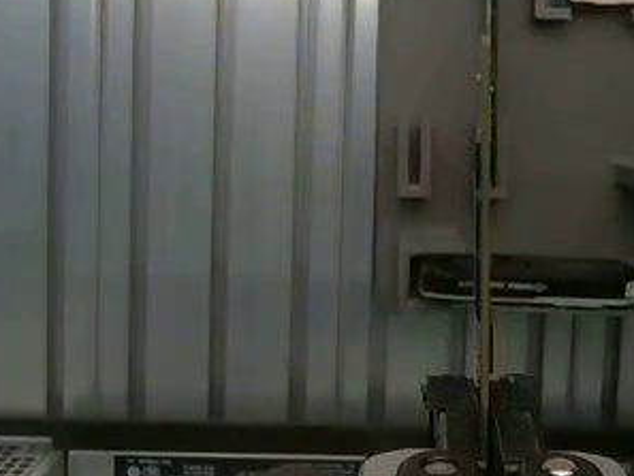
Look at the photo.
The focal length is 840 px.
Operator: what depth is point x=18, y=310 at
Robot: Approx. 17.2 inches
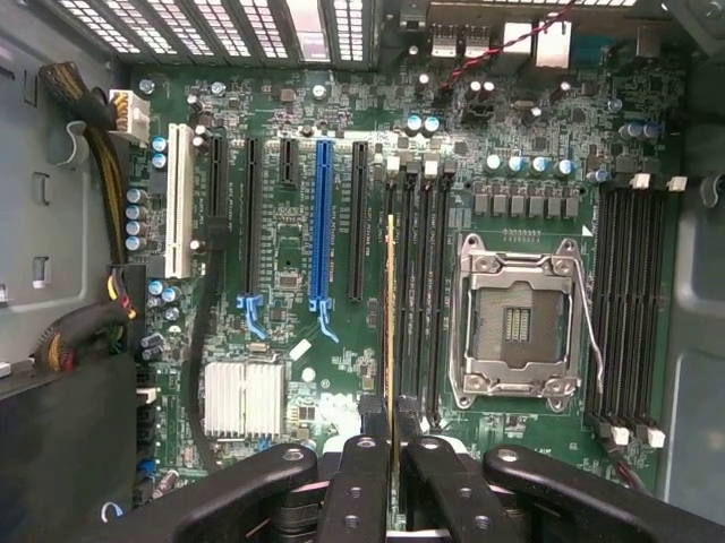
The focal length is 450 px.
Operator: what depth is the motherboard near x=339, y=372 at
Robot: Approx. 10.4 inches
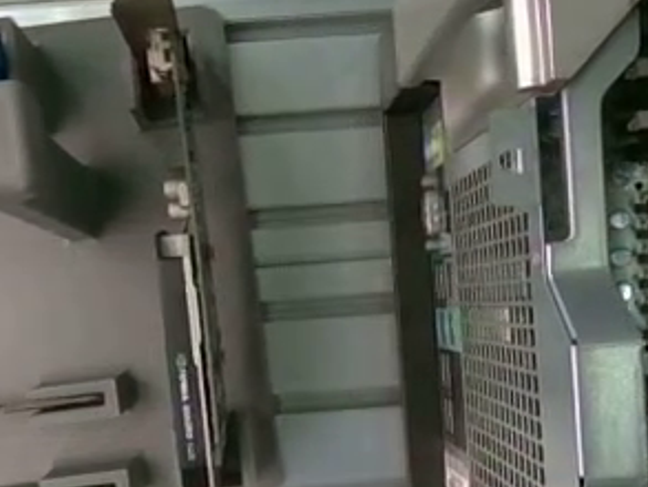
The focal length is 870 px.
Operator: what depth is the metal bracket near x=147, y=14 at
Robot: Approx. 10.6 inches
